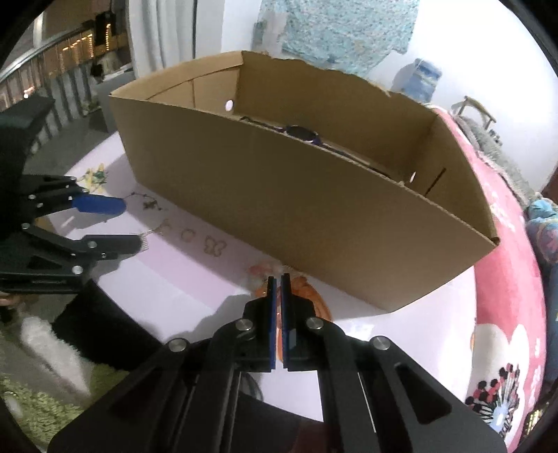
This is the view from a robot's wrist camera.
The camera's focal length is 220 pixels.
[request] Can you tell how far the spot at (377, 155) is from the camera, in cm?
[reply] 28.3 centimeters.
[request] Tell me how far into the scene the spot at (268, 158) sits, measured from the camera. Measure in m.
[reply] 0.099 meters.
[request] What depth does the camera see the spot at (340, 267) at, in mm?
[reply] 141 millimeters.
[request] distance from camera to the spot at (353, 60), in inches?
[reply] 52.8 inches.
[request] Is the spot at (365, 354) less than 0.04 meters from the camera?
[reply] No.
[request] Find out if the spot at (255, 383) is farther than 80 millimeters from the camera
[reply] Yes.
